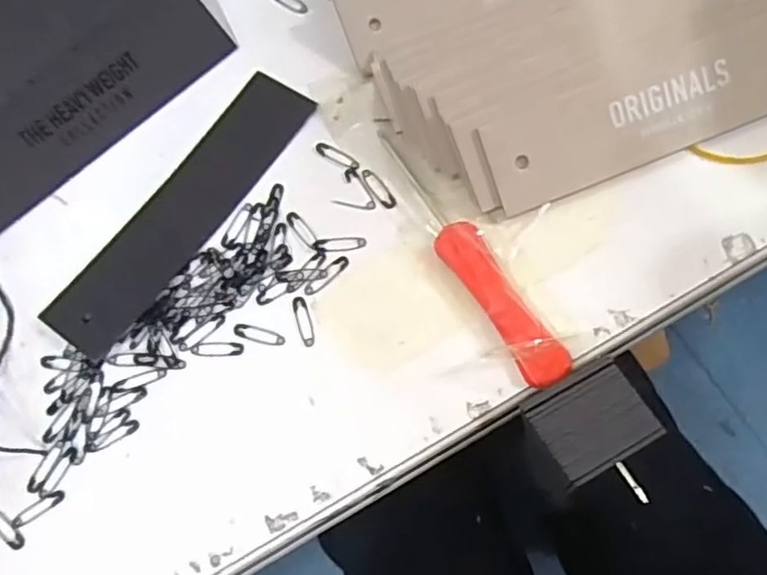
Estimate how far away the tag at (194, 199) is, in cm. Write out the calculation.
Opposite edges: (293, 89), (67, 341)
Physical size ~ 12.8 cm
Apparent size = sqrt((293 - 67)**2 + (341 - 89)**2) = 338 px
Focal length ~ 640 px
Distance from the camera = focal length * physical size / apparent size = 640 * 12.8 / 338 = 24.2 cm
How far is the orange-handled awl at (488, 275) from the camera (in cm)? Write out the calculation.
Opposite edges: (381, 130), (557, 381)
Physical size ~ 10.6 cm
Apparent size = sqrt((557 - 381)**2 + (381 - 130)**2) = 307 px
Distance from the camera = focal length * physical size / apparent size = 640 * 10.6 / 307 = 22.1 cm
